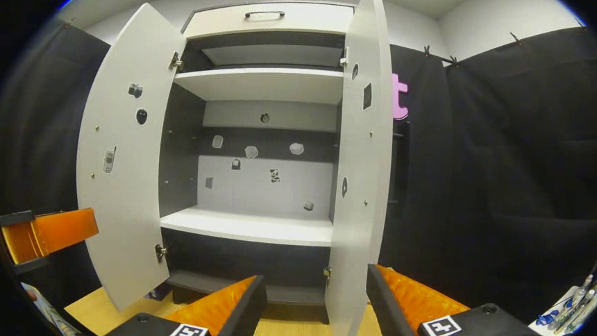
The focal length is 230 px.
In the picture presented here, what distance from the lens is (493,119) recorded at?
2.591 ft

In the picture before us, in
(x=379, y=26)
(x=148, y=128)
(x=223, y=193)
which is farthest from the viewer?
(x=223, y=193)

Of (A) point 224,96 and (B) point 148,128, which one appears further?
(A) point 224,96

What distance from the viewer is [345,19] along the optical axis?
0.53m

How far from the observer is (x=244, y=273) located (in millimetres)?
657

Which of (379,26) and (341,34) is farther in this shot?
(341,34)

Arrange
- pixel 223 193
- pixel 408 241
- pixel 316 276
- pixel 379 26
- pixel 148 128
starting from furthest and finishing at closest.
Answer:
pixel 408 241
pixel 223 193
pixel 316 276
pixel 148 128
pixel 379 26

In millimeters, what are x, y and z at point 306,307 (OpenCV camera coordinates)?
(22, 567, 655)

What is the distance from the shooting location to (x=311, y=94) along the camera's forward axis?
0.75 meters

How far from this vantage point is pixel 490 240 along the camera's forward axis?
0.72m

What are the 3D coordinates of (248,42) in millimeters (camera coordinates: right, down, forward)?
(-172, -473, 617)

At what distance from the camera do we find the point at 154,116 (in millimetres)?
468

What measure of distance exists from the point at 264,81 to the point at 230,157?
0.37 meters

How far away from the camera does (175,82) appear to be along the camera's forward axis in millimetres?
551

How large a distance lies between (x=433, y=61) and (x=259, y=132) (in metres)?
1.20

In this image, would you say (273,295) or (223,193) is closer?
(273,295)

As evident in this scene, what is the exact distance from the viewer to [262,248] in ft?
2.75

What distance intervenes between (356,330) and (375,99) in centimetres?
41.2

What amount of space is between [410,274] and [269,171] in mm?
1008

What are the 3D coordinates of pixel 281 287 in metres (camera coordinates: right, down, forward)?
(-0.057, 0.417, 0.593)

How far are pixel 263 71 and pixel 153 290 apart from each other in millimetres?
843

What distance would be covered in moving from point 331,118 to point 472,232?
0.96 meters

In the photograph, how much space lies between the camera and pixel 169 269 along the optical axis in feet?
1.77
